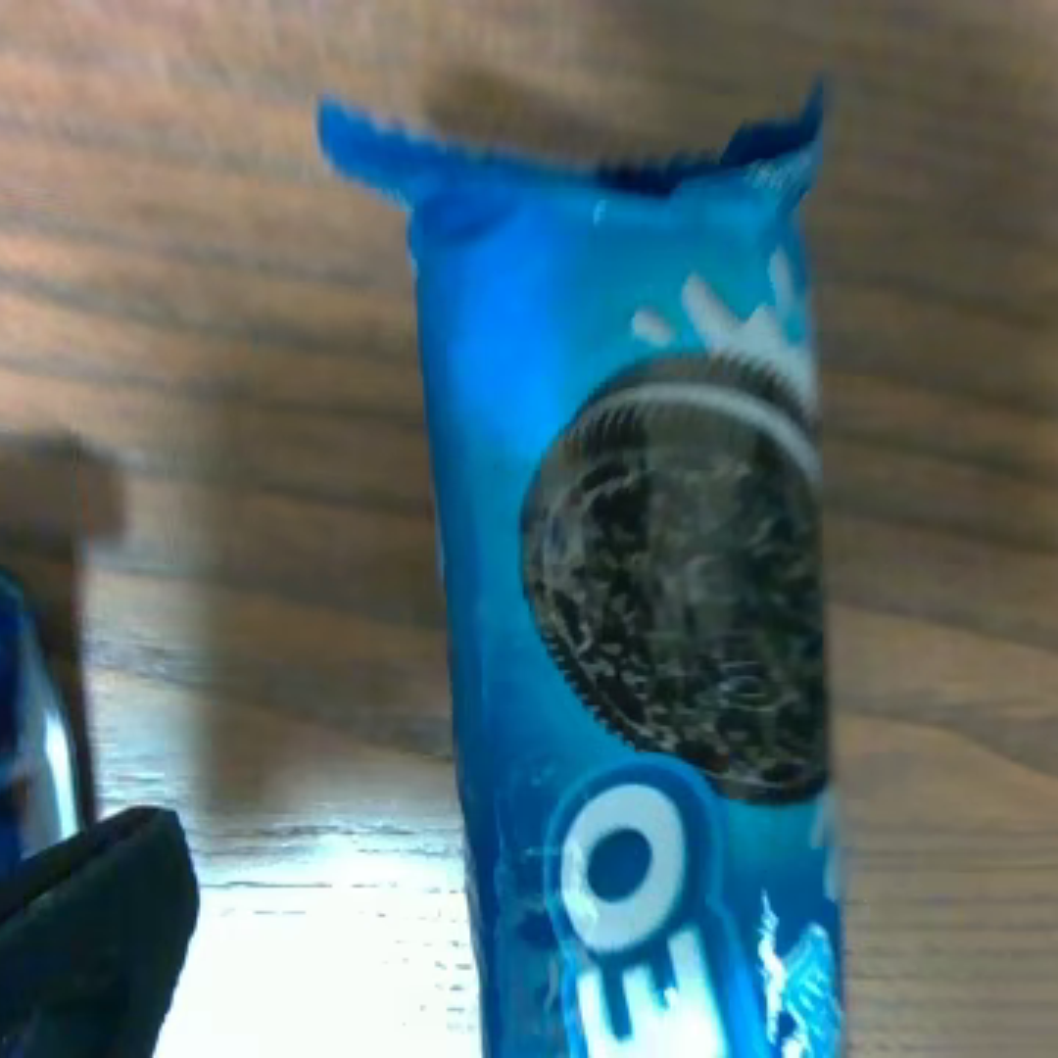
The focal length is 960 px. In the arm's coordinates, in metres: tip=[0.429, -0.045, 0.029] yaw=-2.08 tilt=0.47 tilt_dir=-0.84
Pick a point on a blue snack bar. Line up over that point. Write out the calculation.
Blue snack bar: at (612, 274)
Where the gripper would land: (632, 867)
Offset right in the picture ≈ -0.004 m
Offset up in the picture ≈ 0.058 m
Picture right, in the arm's axes = (cos(yaw), sin(yaw)) = (cos(-2.08), sin(-2.08)) = (-0.487, -0.873)
Picture up, in the arm's axes = (-sin(yaw), cos(yaw)) = (0.873, -0.487)
Move = offset right × picture right + offset up × picture up = -0.004 × (-0.487, -0.873) + 0.058 × (0.873, -0.487) = (0.053, -0.025) m
Goal = tip + move = (0.429, -0.045) + (0.053, -0.025) = (0.482, -0.070) m
Distance to move = √(0.053² + (-0.025)²) = 0.059 m
Lined up to begin with (within 0.02 m)? 0.059 ≥ 0.02, so no
